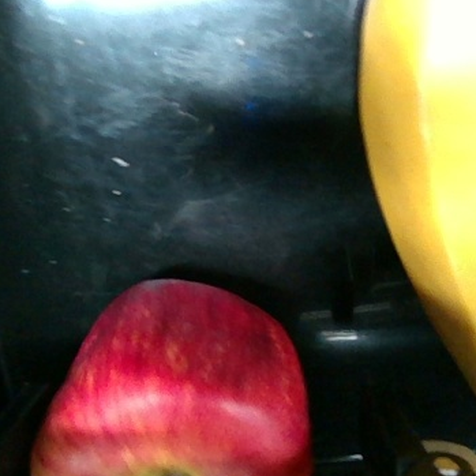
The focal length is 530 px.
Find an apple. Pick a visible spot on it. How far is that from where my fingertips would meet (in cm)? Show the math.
Where the fingertips would meet: at (209, 395), depth: about 16.4 cm
Apple: at (173, 404), depth: about 12.0 cm
Ahead = object depth - fingertip depth = 12.0 - 16.4 = -4.4 cm
Right of the fingertips: about -0.5 cm
Down from the fingertips: about -1.5 cm
Distance = sqrt(ahead^2 + right^2 + down^2) = sqrt((-4.4)^2 + (-0.5)^2 + (-1.5)^2) = 4.7 cm
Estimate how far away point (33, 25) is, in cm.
14.9
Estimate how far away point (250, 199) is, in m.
0.162
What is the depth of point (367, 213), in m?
0.161
